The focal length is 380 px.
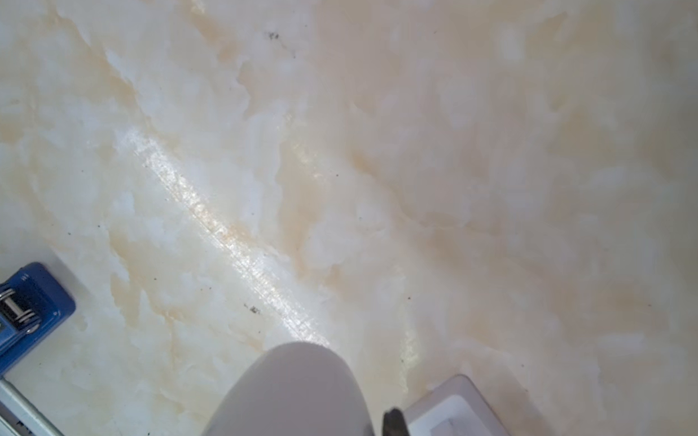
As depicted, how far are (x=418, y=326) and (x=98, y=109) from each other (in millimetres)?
193

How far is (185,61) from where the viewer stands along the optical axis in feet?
0.604

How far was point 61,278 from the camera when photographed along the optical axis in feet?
0.689

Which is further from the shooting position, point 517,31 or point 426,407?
point 426,407

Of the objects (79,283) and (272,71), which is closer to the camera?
(272,71)

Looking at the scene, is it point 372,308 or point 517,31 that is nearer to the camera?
point 517,31

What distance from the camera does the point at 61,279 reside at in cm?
21.0

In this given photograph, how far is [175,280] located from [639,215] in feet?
0.790

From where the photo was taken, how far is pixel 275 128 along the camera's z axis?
0.188 meters

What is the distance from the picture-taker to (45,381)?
223 millimetres

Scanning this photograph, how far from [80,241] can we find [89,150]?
4.6cm

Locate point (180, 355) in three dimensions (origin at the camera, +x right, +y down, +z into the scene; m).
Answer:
(-0.094, 0.072, 0.215)

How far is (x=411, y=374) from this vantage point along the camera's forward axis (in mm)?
209

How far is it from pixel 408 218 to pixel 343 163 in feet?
0.137

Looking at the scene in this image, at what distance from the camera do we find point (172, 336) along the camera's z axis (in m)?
0.213

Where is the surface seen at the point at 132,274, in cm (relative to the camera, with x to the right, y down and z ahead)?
(-11.5, 2.8, 20.7)

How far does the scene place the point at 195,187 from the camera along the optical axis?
0.196 metres

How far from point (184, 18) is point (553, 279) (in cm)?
21.8

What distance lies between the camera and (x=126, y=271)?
207mm

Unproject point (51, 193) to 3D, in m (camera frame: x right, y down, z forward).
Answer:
(-0.153, -0.012, 0.201)

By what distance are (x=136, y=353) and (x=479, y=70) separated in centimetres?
22.9
